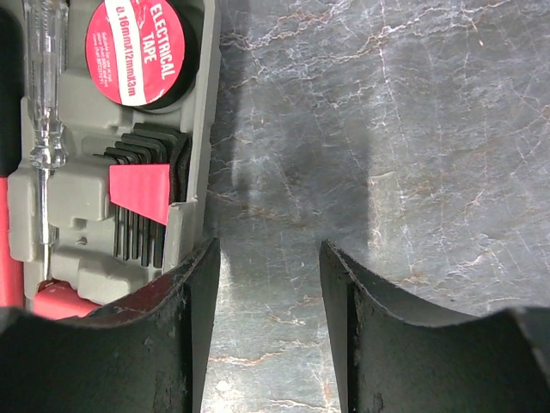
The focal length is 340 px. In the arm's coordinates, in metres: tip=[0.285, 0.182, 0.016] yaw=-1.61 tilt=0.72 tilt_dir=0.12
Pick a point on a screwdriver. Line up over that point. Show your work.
Screwdriver: at (46, 16)
Going straight down, the gripper lands at: (270, 243)
Gap right in the picture ≈ -0.089 m
Gap up in the picture ≈ 0.097 m
Picture right, in the arm's axes = (cos(yaw), sin(yaw)) = (cos(-1.61), sin(-1.61)) = (-0.039, -0.999)
Picture up, in the arm's axes = (-sin(yaw), cos(yaw)) = (0.999, -0.039)
Move = gap right × picture right + gap up × picture up = -0.089 × (-0.039, -0.999) + 0.097 × (0.999, -0.039) = (0.100, 0.085) m
New position = tip + move = (0.285, 0.182) + (0.100, 0.085) = (0.385, 0.267) m
Length of the move = √(0.100² + 0.085²) = 0.131 m
Already lined up (within 0.02 m)? 0.131 ≥ 0.02, so no
